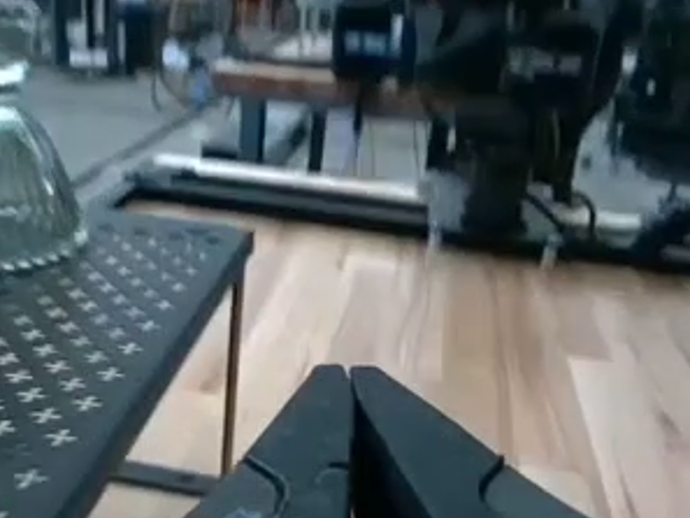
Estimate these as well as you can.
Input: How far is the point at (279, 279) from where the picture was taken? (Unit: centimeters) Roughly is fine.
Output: 61
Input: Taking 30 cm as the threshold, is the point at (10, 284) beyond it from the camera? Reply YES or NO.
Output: NO
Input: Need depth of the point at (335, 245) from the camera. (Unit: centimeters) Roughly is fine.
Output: 69
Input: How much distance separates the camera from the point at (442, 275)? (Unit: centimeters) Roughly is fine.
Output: 66
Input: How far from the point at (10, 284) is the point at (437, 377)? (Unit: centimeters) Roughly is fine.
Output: 31
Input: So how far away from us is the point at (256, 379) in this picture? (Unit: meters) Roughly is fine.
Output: 0.46
